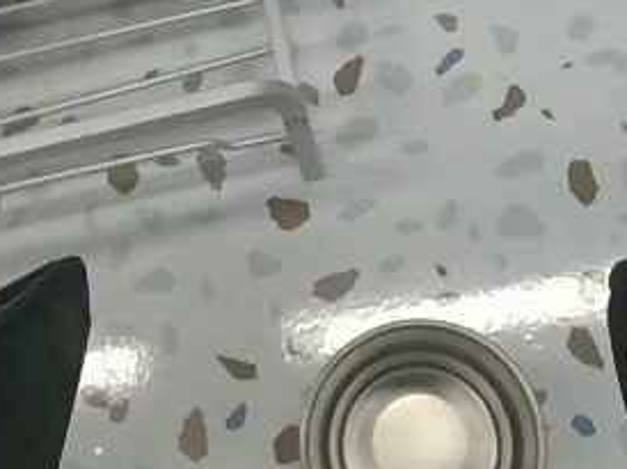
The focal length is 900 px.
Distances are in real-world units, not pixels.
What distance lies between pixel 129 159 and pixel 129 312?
67mm

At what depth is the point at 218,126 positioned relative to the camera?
1.340 feet

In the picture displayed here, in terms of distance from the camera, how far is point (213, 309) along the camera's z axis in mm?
388

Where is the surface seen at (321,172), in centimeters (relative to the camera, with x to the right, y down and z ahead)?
(0.4, -2.7, 39.0)

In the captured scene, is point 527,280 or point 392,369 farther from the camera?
point 527,280

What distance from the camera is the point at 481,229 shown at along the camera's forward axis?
38.4 centimetres

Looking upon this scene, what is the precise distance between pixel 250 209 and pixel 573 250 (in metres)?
0.140

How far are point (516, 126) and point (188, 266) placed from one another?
0.156 meters

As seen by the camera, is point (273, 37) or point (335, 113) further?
point (335, 113)

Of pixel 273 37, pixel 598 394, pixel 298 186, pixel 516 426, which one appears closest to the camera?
pixel 516 426

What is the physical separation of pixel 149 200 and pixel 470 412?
0.543ft

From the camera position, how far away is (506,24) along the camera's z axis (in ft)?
1.330

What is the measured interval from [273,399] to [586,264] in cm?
14.2

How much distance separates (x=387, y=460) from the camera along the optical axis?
365 millimetres

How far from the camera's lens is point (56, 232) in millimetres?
404

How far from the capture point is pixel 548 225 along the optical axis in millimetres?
381

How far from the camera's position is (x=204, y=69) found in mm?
413

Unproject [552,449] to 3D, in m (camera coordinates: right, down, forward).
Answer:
(0.095, 0.085, 0.360)

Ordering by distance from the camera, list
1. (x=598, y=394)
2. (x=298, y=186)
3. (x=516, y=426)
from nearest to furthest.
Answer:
1. (x=516, y=426)
2. (x=598, y=394)
3. (x=298, y=186)

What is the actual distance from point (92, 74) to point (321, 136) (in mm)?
113

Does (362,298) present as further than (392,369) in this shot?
Yes

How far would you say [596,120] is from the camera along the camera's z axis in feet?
1.279

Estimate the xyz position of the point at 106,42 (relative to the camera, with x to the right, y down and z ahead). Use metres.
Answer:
(-0.097, -0.091, 0.424)
